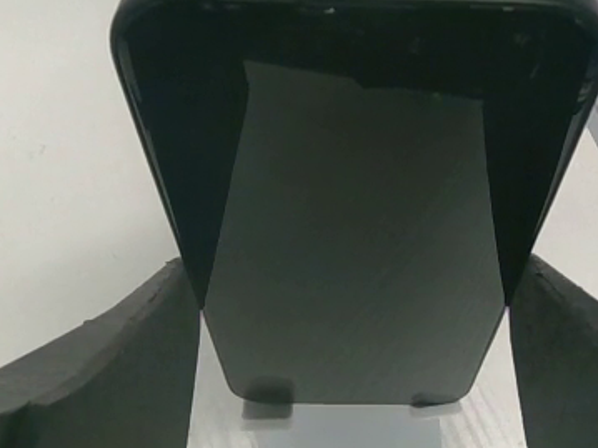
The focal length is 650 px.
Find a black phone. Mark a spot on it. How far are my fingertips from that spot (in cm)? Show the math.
Where the fingertips would meet: at (359, 272), depth ≈ 14.9 cm
Black phone: at (360, 132), depth ≈ 10.1 cm
Ahead = object depth - fingertip depth = 10.1 - 14.9 = -4.8 cm
Right of the fingertips ≈ 0.1 cm
Down from the fingertips ≈ -2.7 cm
Distance = √(ahead² + right² + down²) = √((-4.8)² + 0.1² + (-2.7)²) = 5.5 cm
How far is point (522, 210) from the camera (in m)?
0.12
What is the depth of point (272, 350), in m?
0.17
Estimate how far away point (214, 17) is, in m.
0.08
